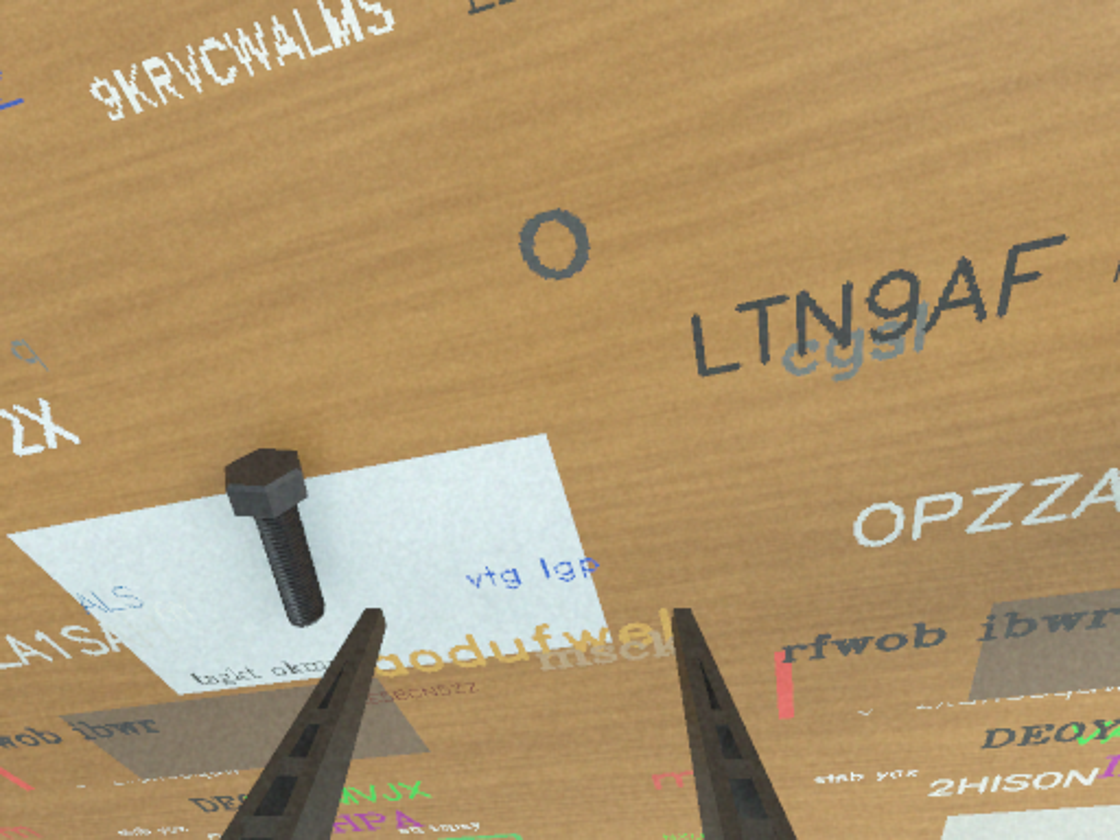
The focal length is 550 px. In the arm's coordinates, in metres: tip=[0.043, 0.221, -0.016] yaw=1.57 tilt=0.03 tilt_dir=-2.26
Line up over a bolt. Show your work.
Bolt: pixel (283, 537)
Going straight down, the gripper lands at: (541, 478)
Offset right in the picture ≈ -0.075 m
Offset up in the picture ≈ -0.011 m
Picture right, in the arm's axes = (cos(yaw), sin(yaw)) = (cos(1.57), sin(1.57)) = (0.001, 1.000)
Picture up, in the arm's axes = (-sin(yaw), cos(yaw)) = (-1.000, 0.001)
Move = offset right × picture right + offset up × picture up = -0.075 × (0.001, 1.000) + (-0.011) × (-1.000, 0.001) = (0.011, -0.075) m
Goal = tip + move = (0.043, 0.221) + (0.011, -0.075) = (0.054, 0.146) m
Length of the move = √(0.011² + (-0.075)²) = 0.076 m
Lined up before moving (within 0.02 m)? 0.076 ≥ 0.02, so no
